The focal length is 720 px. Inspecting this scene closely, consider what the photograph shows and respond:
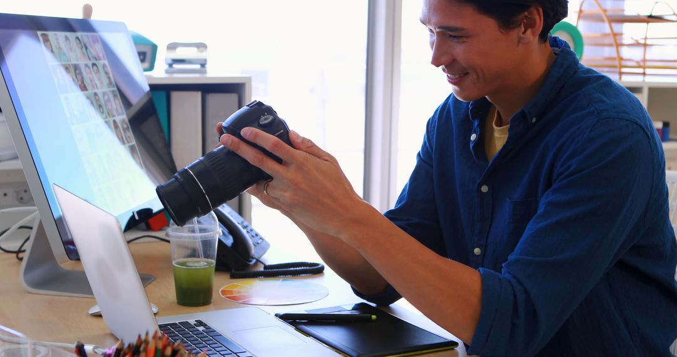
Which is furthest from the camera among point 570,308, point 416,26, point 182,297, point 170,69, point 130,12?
point 416,26

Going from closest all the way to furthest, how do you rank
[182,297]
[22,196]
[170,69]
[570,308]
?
1. [570,308]
2. [182,297]
3. [22,196]
4. [170,69]

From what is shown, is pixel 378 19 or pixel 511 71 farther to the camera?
pixel 378 19

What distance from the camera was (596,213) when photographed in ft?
3.05

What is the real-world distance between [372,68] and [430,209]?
67.4 inches

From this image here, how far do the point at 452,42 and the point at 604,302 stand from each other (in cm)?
44

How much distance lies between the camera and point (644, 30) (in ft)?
9.85

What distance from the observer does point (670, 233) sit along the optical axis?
3.54ft

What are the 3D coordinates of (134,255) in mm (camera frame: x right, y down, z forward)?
(-412, 155, 1449)

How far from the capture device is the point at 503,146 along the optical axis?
3.68 ft

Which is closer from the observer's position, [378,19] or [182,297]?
[182,297]

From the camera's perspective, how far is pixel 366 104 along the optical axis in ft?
9.72

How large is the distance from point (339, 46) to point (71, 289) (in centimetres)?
189

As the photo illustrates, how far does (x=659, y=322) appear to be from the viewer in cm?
107

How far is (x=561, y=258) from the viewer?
3.04 feet

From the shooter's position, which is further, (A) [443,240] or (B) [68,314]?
(A) [443,240]

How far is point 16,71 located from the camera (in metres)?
1.09

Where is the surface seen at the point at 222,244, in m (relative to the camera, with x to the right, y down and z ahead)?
(-0.22, 0.12, 1.35)

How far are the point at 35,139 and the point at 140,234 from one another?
22.5 inches

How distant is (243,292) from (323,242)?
172 mm

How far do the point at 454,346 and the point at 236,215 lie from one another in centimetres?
69

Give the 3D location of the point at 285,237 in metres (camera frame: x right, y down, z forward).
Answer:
(-0.23, 0.25, 3.07)

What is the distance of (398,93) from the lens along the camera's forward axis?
2896 mm
